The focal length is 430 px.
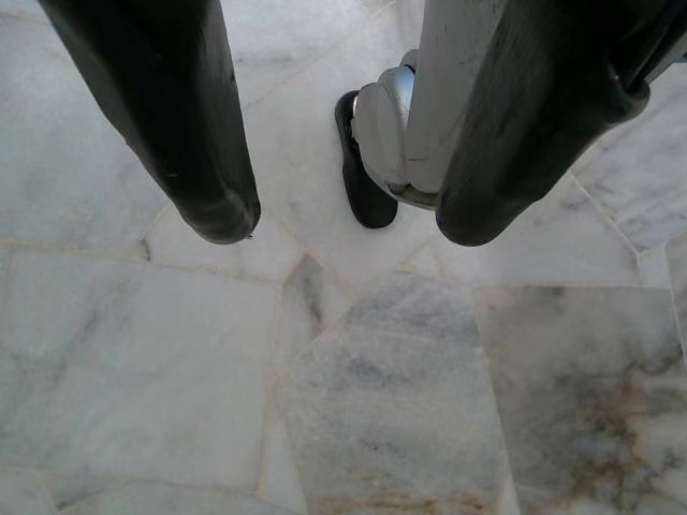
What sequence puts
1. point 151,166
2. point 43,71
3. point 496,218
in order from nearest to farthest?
point 151,166 < point 496,218 < point 43,71

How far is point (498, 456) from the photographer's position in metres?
0.649

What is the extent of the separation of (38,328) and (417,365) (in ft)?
1.807

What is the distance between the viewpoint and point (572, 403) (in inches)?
25.74

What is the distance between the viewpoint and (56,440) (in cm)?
61.0

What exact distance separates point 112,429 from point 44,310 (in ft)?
0.648

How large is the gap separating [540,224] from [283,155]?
1.296ft

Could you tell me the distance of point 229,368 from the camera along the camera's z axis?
2.029 ft

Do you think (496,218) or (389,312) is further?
(389,312)

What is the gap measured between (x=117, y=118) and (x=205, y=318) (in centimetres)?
58.9

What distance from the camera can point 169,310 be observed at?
0.611 m

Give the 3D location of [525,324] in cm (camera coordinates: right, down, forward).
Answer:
(27.1, 10.7, 64.2)

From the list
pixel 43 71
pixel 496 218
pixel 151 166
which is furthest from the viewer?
pixel 43 71

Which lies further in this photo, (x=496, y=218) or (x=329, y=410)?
(x=329, y=410)

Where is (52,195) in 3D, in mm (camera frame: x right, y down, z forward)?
(-416, -83, 593)

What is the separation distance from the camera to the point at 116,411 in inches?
24.15

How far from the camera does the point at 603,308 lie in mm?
651

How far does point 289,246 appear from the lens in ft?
2.013

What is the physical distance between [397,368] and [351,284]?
0.470ft

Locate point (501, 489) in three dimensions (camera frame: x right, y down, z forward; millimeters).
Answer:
(240, 364, 651)

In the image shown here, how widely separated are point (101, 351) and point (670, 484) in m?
0.899

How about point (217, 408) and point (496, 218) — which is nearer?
point (496, 218)

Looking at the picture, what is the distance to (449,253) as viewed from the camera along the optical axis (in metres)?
0.629
